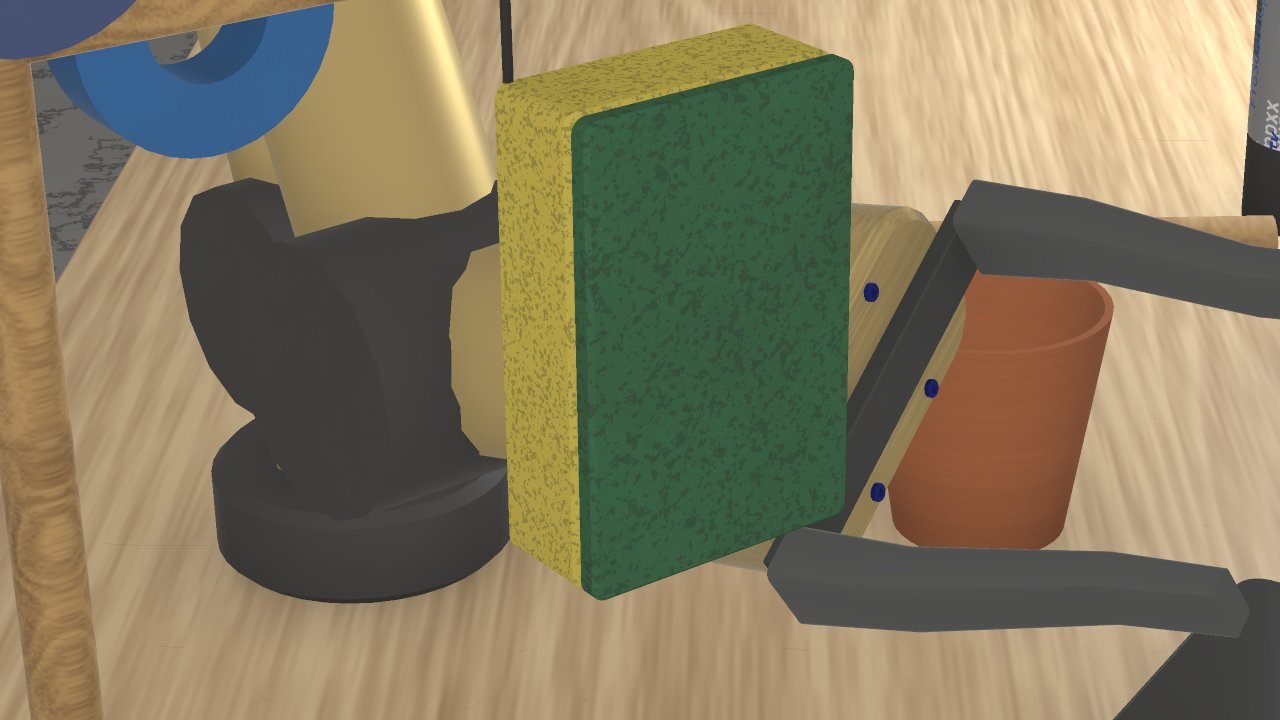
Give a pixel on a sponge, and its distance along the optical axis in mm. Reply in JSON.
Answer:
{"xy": [674, 302], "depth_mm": 572}

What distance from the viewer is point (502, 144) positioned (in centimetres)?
57.0

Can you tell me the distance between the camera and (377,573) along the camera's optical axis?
37.94 inches

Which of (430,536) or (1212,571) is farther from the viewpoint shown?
(430,536)

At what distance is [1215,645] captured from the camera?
36.22 inches

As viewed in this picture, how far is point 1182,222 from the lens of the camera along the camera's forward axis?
1.21m

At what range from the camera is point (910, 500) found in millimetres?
995

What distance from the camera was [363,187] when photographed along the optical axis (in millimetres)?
795

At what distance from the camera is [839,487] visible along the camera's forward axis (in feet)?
2.03

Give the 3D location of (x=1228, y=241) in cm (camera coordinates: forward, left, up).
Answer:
(67.9, -14.2, 2.9)

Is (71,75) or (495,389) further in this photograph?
(495,389)

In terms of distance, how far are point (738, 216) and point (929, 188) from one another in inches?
29.97

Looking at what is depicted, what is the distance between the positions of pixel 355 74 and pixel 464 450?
11.5 cm

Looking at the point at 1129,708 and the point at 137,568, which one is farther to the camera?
the point at 137,568

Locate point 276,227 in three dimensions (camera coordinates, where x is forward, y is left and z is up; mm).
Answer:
(922, 119, 43)

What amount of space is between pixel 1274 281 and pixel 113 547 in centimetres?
49.4

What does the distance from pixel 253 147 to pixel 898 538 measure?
0.27 meters

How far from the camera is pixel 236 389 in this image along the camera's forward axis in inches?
38.17
